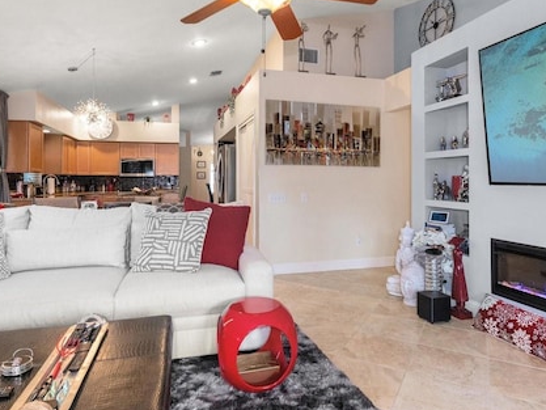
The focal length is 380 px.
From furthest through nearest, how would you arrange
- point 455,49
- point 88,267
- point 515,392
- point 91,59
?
point 91,59, point 455,49, point 88,267, point 515,392

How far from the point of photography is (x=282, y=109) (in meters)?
4.58

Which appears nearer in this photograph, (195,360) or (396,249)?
(195,360)

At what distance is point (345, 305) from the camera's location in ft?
11.5

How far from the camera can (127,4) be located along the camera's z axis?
3494 millimetres

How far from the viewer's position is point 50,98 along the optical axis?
6.52 meters

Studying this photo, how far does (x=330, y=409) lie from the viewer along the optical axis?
1.91 m

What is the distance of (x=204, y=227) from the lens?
2.71 m

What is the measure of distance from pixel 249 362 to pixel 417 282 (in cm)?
188

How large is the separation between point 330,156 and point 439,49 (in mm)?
1760

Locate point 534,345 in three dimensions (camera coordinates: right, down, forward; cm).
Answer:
(170, 90, 249)

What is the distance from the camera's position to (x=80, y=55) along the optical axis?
462 centimetres

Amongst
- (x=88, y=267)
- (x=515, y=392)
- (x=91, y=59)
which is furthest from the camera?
(x=91, y=59)

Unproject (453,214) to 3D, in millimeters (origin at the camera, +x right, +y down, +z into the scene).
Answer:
(1796, 82, 3729)

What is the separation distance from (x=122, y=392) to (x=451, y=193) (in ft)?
11.3

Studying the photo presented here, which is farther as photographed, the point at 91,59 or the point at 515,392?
the point at 91,59

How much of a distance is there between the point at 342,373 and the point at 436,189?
230 centimetres

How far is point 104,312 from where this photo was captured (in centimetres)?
220

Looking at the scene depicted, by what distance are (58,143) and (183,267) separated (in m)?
6.42

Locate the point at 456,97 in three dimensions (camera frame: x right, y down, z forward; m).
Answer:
(1.67, -0.98, 3.35)

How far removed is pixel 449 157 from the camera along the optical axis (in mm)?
3700

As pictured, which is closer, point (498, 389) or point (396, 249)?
point (498, 389)

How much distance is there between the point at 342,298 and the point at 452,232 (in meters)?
1.21
